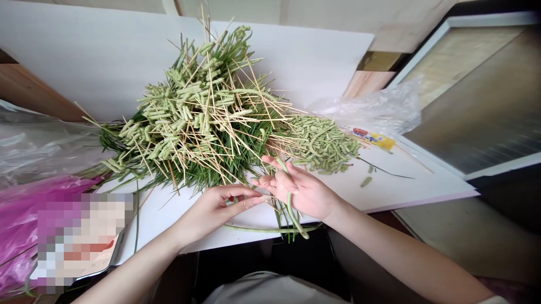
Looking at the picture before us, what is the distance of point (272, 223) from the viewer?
28.1 cm

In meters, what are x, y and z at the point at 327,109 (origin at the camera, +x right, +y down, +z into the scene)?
(0.238, -0.227, 0.512)

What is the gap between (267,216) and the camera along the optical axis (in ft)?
0.964

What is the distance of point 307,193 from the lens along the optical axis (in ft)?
0.626

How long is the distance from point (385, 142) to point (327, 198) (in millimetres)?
521

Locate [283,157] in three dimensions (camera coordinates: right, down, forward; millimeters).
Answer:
(58, 13, 435)

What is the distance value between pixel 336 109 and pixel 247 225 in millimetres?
555

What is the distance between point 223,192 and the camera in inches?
7.63

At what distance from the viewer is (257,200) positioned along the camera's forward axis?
0.656 feet

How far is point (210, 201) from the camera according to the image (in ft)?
0.603

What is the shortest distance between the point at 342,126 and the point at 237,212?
633 millimetres

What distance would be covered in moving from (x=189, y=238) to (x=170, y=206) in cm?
18.9

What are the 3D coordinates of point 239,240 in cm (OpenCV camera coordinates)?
(-4.8, 21.6, 25.3)

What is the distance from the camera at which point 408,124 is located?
0.510 meters

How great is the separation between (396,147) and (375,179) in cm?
24.5

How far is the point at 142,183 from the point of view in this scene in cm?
33.8

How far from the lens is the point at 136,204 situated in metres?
0.297

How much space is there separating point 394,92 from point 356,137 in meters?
0.203
